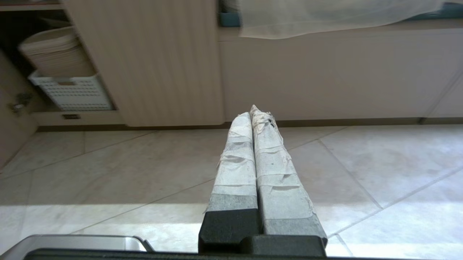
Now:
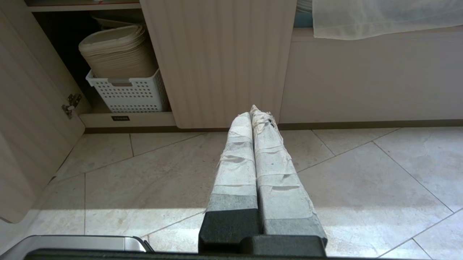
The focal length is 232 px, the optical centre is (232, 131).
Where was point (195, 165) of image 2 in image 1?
[140, 162]
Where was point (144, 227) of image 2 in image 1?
[80, 222]
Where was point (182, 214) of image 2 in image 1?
[119, 209]
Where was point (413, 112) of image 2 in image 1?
[357, 111]
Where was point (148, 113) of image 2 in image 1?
[98, 111]
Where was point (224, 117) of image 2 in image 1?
[170, 116]
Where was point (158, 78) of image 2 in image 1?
[100, 78]
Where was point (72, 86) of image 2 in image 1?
[19, 85]
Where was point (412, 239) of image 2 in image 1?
[337, 234]
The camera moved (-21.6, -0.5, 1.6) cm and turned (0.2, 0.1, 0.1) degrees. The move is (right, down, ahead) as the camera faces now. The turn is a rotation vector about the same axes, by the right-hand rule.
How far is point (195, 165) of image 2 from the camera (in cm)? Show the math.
Match in image 1: (140, 162)
Lens distortion: small
With the camera's turn undone = (140, 162) rotated by (-0.2, -0.1, -0.1) degrees = (140, 163)
Disparity in x = 140 - 195 = -55 px
Pixels from centre = 140 - 232 = -92 px
Depth = (focal length * move right - pixels from centre * move ahead) / disparity = (232 * (-21.6) - (-92) * 1.6) / (-55) = (-5011.2 - (-147.2)) / (-55) = -4864 / (-55) = 88.4 cm
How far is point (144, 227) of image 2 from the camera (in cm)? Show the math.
Match in image 1: (80, 222)
Lens distortion: small
With the camera's turn undone = (80, 222) rotated by (-0.2, -0.1, -0.1) degrees = (79, 223)
Disparity in x = 79 - 144 = -65 px
Pixels from centre = 79 - 232 = -153 px
Depth = (focal length * move right - pixels from centre * move ahead) / disparity = (232 * (-21.6) - (-153) * 1.6) / (-65) = (-5011.2 - (-244.8)) / (-65) = -4766.4 / (-65) = 73.3 cm
